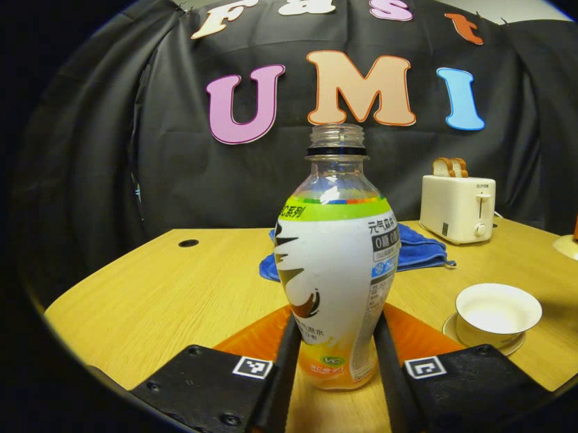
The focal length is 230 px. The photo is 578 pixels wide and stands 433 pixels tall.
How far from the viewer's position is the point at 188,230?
571 mm

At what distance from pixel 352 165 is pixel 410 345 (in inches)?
3.70

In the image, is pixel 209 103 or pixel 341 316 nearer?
pixel 341 316

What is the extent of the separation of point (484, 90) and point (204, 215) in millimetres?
996

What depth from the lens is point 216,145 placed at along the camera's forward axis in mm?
554

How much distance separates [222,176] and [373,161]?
405 mm

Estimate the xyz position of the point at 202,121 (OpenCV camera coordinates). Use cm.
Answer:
(-25.4, -28.7, 53.7)

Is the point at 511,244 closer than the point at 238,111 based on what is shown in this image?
Yes

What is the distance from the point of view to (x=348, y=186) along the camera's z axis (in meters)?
0.080

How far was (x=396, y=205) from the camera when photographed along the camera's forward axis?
552 millimetres

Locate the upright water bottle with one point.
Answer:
(337,260)

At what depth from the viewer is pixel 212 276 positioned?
30.5 centimetres

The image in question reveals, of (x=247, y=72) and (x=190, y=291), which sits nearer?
(x=190, y=291)

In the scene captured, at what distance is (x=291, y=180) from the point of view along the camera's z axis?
1.858 feet

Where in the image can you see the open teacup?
(497,315)

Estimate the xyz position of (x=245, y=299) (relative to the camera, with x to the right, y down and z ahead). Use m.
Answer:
(-0.056, 0.111, 0.248)

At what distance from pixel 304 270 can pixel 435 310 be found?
0.194m

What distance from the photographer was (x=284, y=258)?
0.278 ft

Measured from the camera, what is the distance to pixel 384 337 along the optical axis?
0.275 ft
